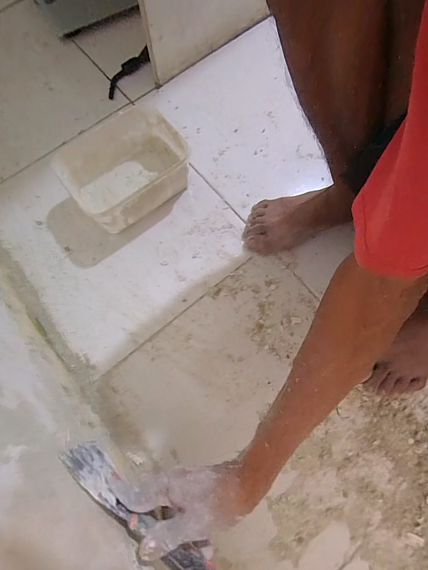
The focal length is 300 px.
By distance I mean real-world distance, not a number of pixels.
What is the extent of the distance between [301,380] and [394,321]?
10.5 cm

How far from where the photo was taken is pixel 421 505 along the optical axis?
0.421m

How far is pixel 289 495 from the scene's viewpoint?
0.424 m

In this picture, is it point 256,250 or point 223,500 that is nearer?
point 223,500

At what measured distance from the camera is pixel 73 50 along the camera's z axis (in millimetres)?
684

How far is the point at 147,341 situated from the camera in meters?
0.489

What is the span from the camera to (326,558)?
16.23 inches

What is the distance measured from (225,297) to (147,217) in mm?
203

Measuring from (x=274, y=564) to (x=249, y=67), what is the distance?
88.0cm

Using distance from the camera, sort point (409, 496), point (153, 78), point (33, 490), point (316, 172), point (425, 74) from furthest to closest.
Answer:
point (153, 78), point (316, 172), point (409, 496), point (33, 490), point (425, 74)

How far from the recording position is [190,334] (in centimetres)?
49.2

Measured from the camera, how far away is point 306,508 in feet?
1.386

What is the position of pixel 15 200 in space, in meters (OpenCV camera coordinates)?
(-0.365, -0.156, 0.560)

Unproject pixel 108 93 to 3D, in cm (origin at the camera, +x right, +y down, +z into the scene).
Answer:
(-21.6, -39.2, 61.8)

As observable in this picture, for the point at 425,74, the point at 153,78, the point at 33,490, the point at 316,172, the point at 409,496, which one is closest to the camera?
the point at 425,74

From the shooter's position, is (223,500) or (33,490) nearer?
(33,490)

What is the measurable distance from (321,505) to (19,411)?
1.324 ft

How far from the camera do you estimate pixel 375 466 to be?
439 millimetres

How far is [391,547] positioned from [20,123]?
95.8 centimetres

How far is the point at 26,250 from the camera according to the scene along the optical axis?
0.531m

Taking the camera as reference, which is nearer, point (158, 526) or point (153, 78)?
point (158, 526)

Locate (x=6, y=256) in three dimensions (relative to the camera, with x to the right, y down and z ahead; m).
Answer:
(-0.358, -0.049, 0.526)

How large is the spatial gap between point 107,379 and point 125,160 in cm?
39.6
